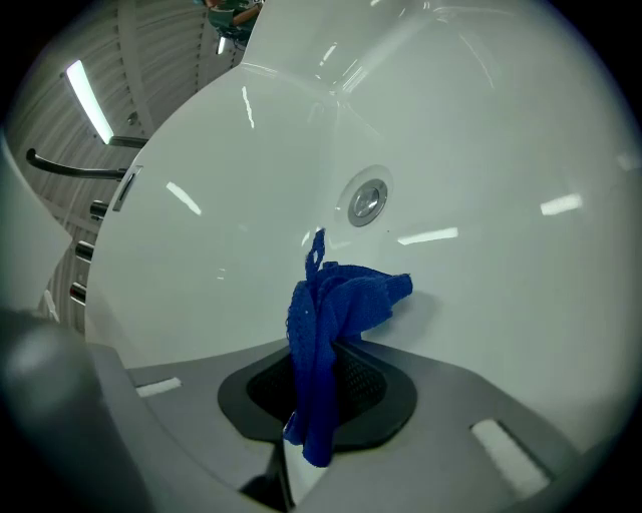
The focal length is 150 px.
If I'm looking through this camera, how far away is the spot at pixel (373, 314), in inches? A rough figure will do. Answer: Approximately 4 in.
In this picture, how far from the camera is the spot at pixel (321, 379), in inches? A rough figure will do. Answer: Approximately 3 in.
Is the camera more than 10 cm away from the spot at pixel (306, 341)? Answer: No.
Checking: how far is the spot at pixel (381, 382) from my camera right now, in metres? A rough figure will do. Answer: Approximately 0.05 m.
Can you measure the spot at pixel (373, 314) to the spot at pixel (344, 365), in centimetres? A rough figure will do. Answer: Approximately 4 cm.
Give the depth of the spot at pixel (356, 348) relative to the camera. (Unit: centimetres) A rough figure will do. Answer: Approximately 8 cm.
